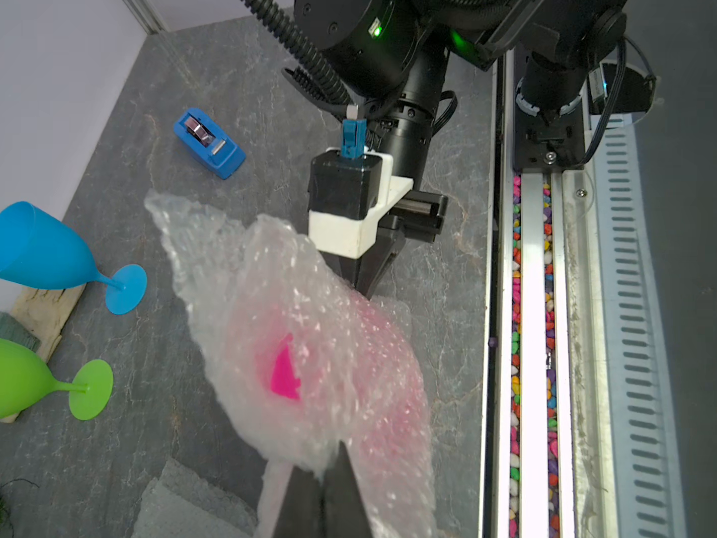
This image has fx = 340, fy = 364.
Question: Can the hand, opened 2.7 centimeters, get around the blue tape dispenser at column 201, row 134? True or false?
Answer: False

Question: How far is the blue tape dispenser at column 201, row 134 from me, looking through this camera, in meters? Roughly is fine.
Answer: 0.51 meters

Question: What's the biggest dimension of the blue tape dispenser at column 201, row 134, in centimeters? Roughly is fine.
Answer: 11 centimeters

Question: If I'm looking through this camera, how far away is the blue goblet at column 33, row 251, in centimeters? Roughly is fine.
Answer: 36 centimeters

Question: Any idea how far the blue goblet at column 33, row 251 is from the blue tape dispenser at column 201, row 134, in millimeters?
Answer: 265 millimeters

